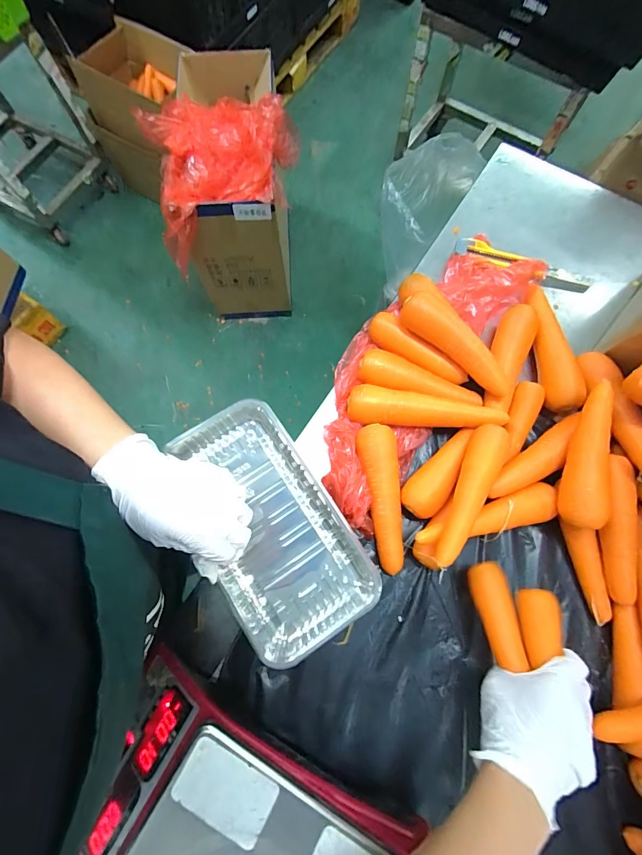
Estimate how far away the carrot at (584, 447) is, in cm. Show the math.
Edge pixels: (599, 383), (594, 530)
Real span ≈ 17.1 cm
Span in the image = √((599 − 594)² + (530 − 383)²) = 147 px
Focal length ≈ 370 px
Distance from the camera = focal length × real span ÷ span in the image = 370 × 17.1 ÷ 147 = 43.0 cm
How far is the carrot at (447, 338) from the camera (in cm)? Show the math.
Edge pixels: (403, 304), (507, 387)
Real span ≈ 17.3 cm
Span in the image = √((507 − 403)² + (387 − 304)²) = 133 px
Distance from the camera = focal length × real span ÷ span in the image = 370 × 17.3 ÷ 133 = 48.1 cm
